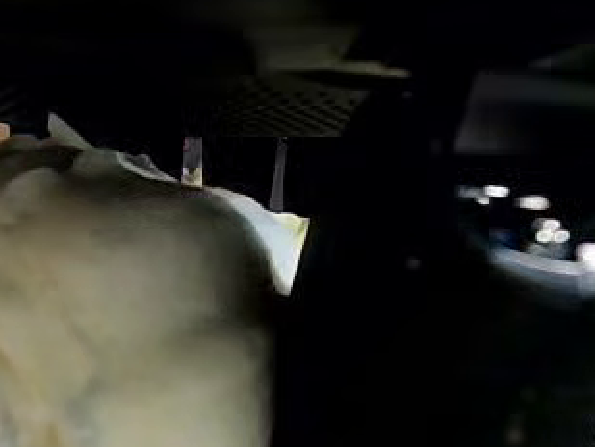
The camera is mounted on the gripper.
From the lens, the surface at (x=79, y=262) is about 6.7 cm away.
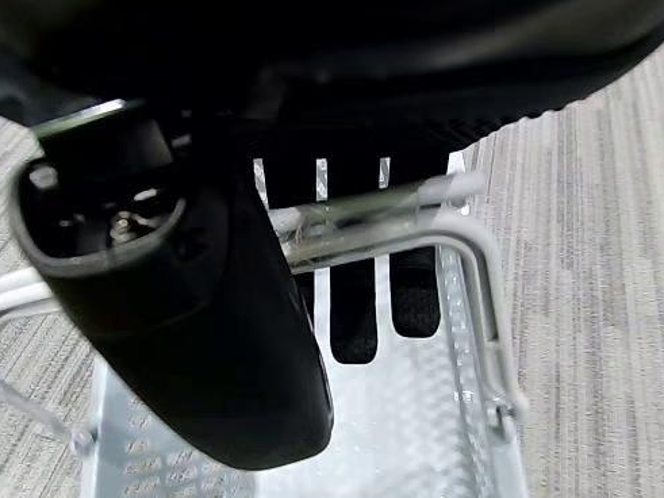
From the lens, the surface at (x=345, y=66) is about 5.2 cm away.
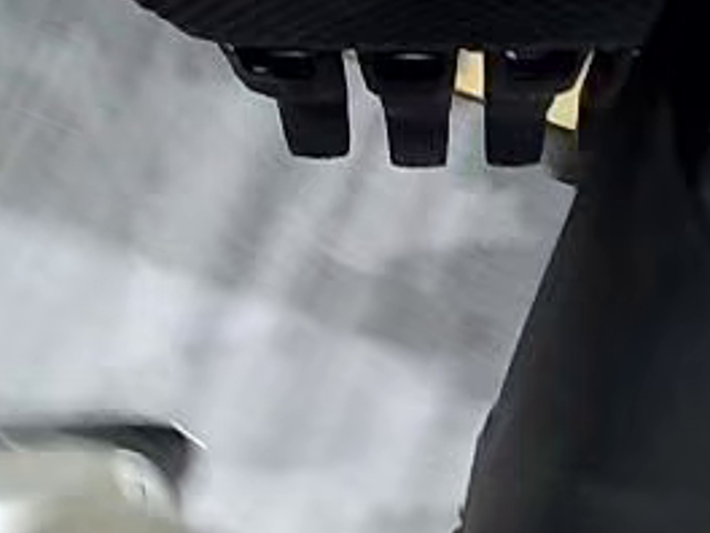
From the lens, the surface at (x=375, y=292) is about 62.4 cm away.
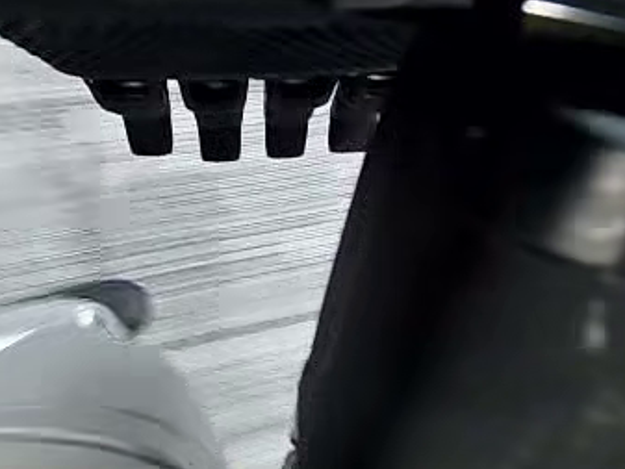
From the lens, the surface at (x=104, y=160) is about 57.7 cm away.
